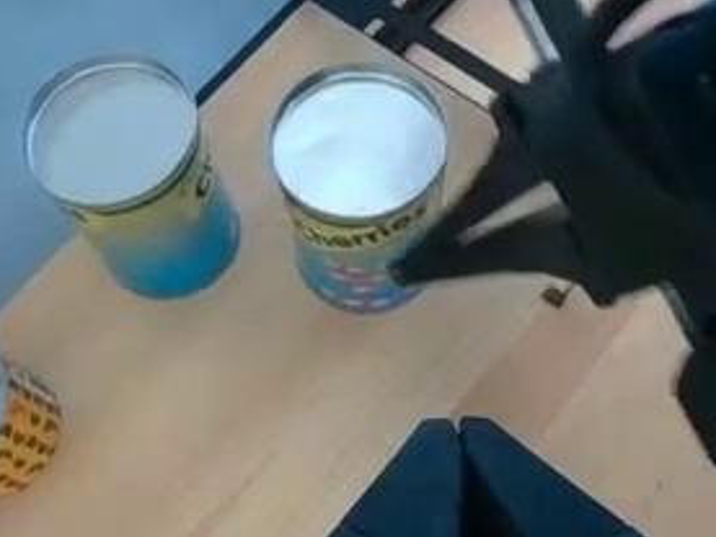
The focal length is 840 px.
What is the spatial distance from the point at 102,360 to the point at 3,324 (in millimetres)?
53

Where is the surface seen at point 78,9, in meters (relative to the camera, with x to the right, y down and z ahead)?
(-0.575, -0.534, 1.756)

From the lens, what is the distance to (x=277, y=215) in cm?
41.5

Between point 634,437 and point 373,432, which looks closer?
point 373,432

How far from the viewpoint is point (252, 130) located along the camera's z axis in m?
0.434

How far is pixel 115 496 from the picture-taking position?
364mm

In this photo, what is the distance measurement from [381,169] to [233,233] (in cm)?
12.3

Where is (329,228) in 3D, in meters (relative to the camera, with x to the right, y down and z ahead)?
(-0.010, -0.014, 0.304)

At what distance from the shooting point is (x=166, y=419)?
0.377 m

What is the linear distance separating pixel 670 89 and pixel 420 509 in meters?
0.145

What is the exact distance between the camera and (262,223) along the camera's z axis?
1.357 feet

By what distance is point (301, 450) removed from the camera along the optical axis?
368mm

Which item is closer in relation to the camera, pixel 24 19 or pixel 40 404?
pixel 40 404

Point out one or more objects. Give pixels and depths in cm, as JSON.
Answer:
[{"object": "blue-and-yellow can", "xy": [130, 176], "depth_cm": 31.7}, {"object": "cream can", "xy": [363, 189], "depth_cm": 29.5}]

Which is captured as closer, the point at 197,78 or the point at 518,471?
the point at 518,471

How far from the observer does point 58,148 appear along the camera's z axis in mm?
325

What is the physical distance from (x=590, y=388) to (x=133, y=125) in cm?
33.1

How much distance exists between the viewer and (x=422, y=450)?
0.093 meters
